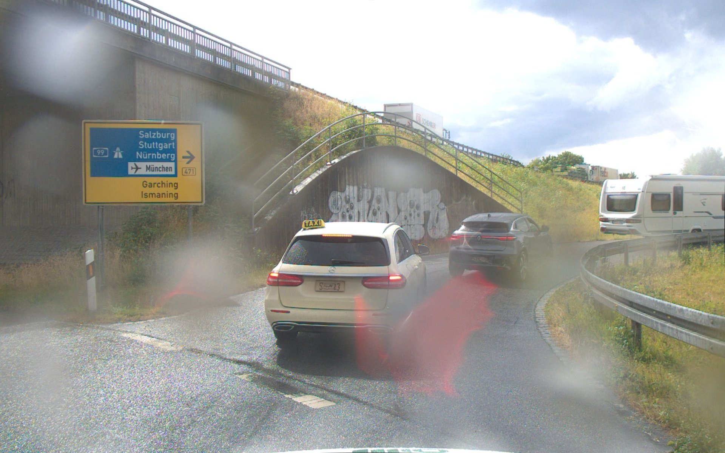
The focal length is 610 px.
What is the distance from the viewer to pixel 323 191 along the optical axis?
1955 centimetres

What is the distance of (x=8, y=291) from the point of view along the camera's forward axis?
13786 mm

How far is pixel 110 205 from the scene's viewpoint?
50.8ft

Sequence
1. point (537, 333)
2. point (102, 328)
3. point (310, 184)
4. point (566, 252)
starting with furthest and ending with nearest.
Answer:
point (566, 252)
point (310, 184)
point (102, 328)
point (537, 333)

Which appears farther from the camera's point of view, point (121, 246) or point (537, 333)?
point (121, 246)

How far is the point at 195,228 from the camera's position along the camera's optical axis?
17.9 metres

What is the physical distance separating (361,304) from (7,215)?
60.3 ft

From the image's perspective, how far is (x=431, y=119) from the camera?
5155cm

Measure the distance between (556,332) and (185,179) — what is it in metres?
8.89

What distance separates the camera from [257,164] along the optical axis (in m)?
20.2

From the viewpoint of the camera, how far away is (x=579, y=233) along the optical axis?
102 feet

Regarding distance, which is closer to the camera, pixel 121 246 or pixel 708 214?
pixel 121 246

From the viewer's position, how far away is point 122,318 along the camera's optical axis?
9.64 metres

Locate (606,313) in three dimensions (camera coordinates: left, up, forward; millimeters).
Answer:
(-3370, -1224, 8612)

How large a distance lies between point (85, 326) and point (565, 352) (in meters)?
7.20

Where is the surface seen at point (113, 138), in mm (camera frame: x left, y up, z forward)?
(5620, 1768, 13466)

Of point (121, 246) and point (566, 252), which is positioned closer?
point (121, 246)

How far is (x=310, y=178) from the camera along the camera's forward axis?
19500mm

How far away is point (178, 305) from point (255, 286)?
2.37m

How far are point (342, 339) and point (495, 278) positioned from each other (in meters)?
7.49

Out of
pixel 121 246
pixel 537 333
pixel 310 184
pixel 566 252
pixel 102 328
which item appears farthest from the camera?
pixel 566 252

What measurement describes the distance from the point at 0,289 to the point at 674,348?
1415 centimetres

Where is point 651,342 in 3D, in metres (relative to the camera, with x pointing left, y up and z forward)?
(-3.41, -1.38, 7.33)
